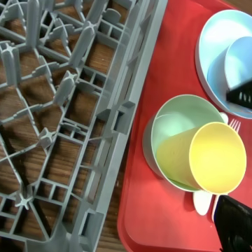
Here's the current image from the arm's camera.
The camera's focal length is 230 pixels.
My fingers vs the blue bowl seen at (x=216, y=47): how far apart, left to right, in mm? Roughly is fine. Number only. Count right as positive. +181
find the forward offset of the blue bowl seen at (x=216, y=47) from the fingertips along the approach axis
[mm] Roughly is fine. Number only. 321
